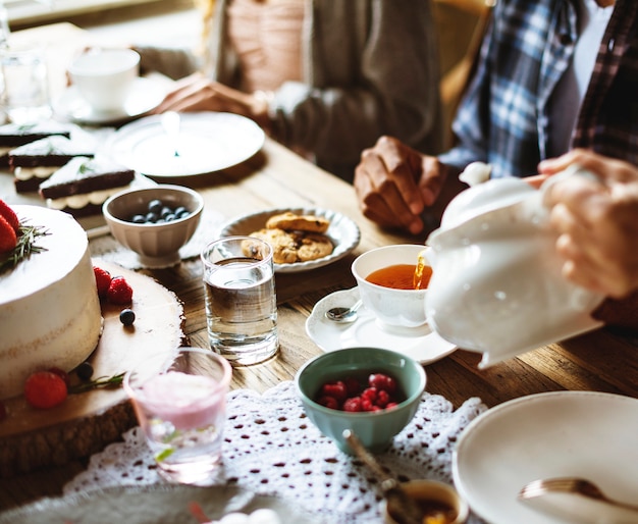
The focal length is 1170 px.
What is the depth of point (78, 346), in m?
1.083
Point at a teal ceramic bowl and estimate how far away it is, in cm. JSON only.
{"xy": [361, 421], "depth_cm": 95.6}
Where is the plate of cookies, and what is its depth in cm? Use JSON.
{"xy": [299, 236], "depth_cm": 132.9}
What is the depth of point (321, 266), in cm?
129.6
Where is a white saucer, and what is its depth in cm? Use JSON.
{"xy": [372, 331], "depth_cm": 114.9}
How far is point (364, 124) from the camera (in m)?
2.064
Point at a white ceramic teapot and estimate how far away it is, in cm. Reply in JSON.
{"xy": [502, 272], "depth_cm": 90.5}
